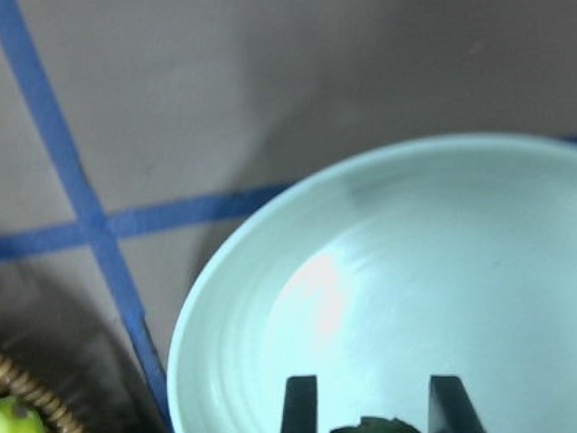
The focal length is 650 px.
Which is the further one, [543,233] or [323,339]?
[323,339]

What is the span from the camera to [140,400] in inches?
10.14

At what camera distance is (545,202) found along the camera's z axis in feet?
0.643

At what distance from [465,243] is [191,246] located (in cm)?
9.3

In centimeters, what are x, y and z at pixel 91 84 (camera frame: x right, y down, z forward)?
(-6.0, -4.0, 20.4)

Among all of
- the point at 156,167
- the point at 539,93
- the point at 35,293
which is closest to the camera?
the point at 539,93

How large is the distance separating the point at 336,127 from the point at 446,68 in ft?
0.123

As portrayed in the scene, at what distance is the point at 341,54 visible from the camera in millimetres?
193

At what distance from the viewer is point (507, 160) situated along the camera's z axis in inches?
7.18

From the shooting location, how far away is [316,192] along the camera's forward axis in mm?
187

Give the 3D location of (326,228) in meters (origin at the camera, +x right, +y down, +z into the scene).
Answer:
(0.012, 0.004, 0.203)

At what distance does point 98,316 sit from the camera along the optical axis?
24.1 cm

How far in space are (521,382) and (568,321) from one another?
31mm

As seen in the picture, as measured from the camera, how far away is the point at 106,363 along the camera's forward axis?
0.250 metres

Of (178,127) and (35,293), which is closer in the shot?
(178,127)

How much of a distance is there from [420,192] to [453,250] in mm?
28

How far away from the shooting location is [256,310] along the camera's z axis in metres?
0.220

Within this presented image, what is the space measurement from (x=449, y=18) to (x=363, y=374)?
0.128m

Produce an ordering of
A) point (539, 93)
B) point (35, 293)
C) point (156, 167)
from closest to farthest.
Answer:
1. point (539, 93)
2. point (156, 167)
3. point (35, 293)

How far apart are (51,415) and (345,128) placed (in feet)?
0.434

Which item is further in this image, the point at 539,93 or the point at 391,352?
the point at 391,352

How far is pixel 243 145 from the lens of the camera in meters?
0.208

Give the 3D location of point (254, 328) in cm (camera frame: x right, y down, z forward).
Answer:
(-1.2, 3.9, 22.5)
